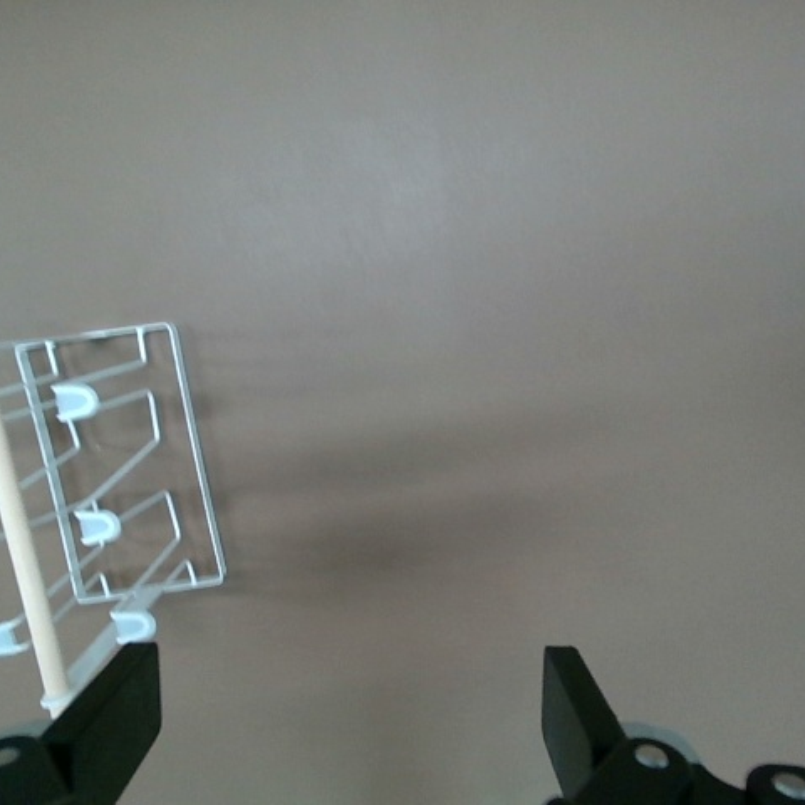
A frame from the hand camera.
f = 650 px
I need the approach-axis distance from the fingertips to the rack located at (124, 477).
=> 38.9cm
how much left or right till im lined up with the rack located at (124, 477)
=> 22.3cm left
